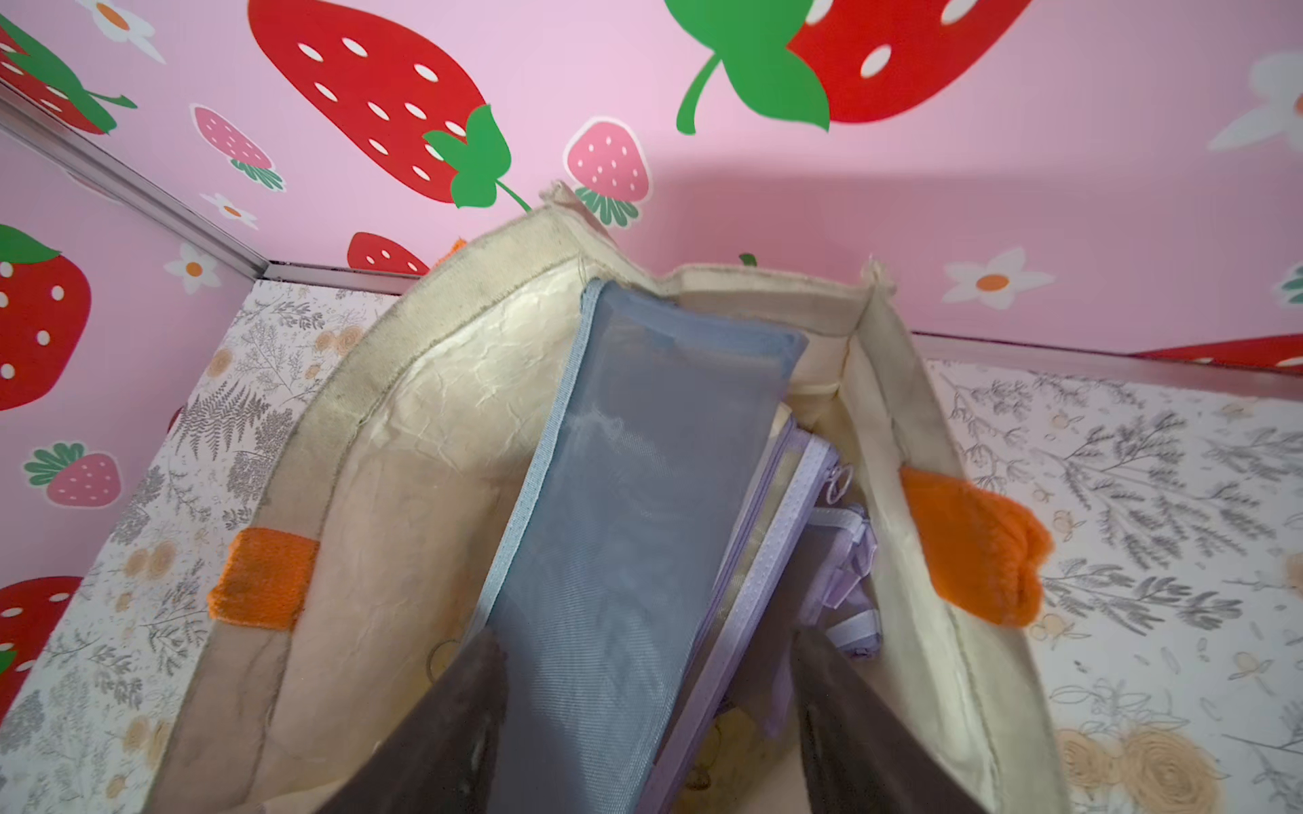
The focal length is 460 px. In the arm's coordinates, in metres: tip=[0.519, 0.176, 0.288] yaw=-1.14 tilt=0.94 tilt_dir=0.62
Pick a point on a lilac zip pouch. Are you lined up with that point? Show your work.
Lilac zip pouch: pixel (797, 507)
Spot straight below the gripper: (693, 651)
Offset right in the picture ≈ 0.044 m
Offset up in the picture ≈ 0.059 m
Picture right, in the arm's axes = (cos(yaw), sin(yaw)) = (cos(-1.14), sin(-1.14)) = (0.418, -0.909)
Picture up, in the arm's axes = (-sin(yaw), cos(yaw)) = (0.909, 0.418)
Move = offset right * picture right + offset up * picture up = 0.044 * (0.418, -0.909) + 0.059 * (0.909, 0.418) = (0.072, -0.015) m
Target = tip + move = (0.519, 0.176) + (0.072, -0.015) = (0.591, 0.161) m
Length of the move = sqrt(0.072^2 + (-0.015)^2) = 0.074 m
Lined up (within 0.02 m)? 0.074 >= 0.02, so no
